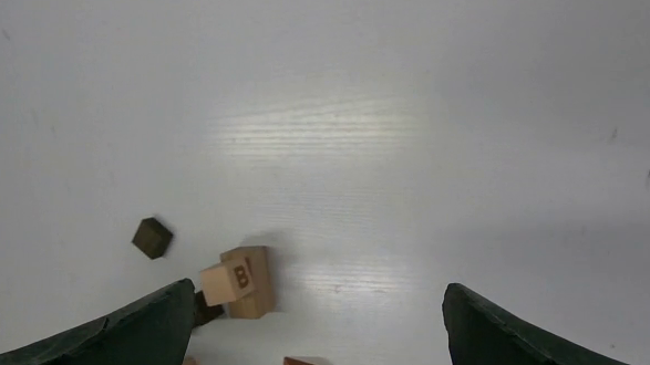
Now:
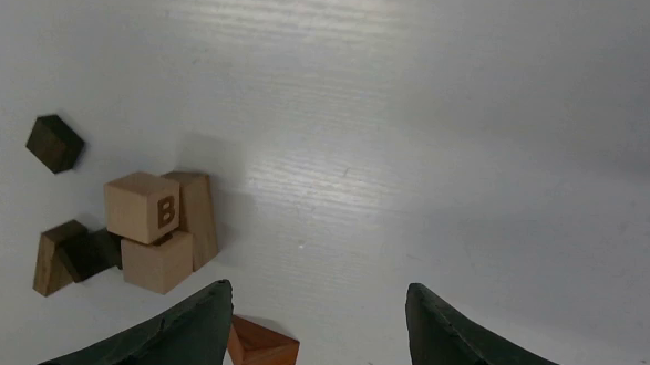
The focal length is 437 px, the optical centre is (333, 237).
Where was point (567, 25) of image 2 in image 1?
[492, 116]
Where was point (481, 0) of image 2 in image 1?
[436, 108]
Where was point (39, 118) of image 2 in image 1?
[143, 220]
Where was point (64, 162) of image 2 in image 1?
[159, 250]
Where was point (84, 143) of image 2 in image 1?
[173, 235]
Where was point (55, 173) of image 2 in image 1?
[152, 259]
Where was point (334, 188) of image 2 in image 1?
[357, 243]
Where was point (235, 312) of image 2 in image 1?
[289, 355]
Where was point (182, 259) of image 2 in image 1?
[250, 306]
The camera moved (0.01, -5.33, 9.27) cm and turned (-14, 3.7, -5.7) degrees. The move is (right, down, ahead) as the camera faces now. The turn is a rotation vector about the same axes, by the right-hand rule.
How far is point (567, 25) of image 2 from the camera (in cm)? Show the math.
In image 1: (492, 116)
Lens distortion: small
Without the rotation = (492, 116) rotated by (14, -3.7, 5.7) degrees = (492, 12)
Parallax in x = 492 - 567 = -75 px
Pixels from centre = 492 - 333 = 159 px
Depth = (focal length × move right - pixels from centre × move ahead) / parallax = (437 × 0.01 - 159 × 9.27) / (-75) = (4.37 - 1473.93) / (-75) = -1469.56 / (-75) = 19.6 cm
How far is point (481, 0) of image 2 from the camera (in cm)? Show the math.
In image 1: (436, 108)
Lens distortion: small
Without the rotation = (436, 108) rotated by (14, -3.7, 5.7) degrees = (435, -6)
Parallax in x = 435 - 481 = -46 px
Pixels from centre = 435 - 333 = 102 px
Depth = (focal length × move right - pixels from centre × move ahead) / parallax = (437 × 0.01 - 102 × 9.27) / (-46) = (4.37 - 945.54) / (-46) = -941.17 / (-46) = 20.5 cm
